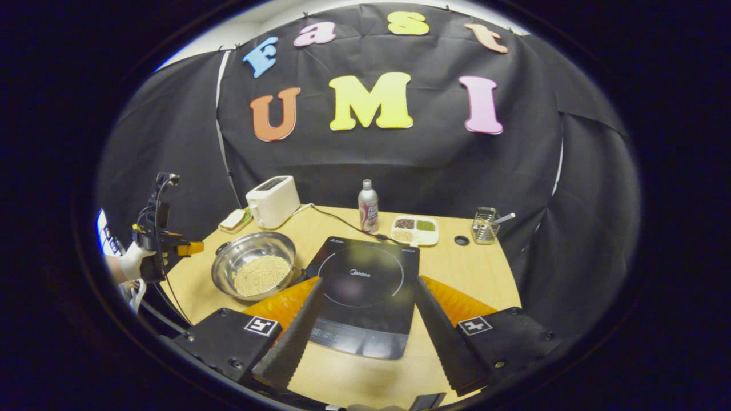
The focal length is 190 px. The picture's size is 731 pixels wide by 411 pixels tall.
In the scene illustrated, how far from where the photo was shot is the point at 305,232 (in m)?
0.67

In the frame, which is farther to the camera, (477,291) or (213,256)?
(213,256)

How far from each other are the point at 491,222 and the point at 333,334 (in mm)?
541

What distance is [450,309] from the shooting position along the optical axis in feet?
0.29

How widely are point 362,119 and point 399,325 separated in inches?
31.41

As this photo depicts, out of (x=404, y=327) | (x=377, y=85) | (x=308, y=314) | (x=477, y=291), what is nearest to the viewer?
(x=308, y=314)

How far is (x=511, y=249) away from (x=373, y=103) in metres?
1.07

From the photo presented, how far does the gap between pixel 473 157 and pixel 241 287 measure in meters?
0.94

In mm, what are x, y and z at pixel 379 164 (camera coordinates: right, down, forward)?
(49, -223, 772)

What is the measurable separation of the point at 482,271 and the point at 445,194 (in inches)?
17.04

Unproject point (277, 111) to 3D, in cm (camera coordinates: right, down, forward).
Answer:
(-46.8, -57.8, 74.7)

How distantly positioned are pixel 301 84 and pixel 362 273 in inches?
37.28

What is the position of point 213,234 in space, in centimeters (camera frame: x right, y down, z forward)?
(-69.6, 12.3, 61.7)

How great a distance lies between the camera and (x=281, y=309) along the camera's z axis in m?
0.09

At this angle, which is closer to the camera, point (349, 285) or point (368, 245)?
point (349, 285)

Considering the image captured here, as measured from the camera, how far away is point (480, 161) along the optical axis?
64.1 cm

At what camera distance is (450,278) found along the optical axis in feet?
1.38

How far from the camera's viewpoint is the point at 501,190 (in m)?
0.66

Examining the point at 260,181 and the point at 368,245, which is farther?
the point at 260,181

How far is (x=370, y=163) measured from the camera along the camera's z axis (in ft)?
2.56

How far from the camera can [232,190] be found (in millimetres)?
986

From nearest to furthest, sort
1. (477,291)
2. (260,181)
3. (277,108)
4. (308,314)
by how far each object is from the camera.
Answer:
(308,314)
(477,291)
(277,108)
(260,181)

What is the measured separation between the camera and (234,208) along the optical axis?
102.3 centimetres
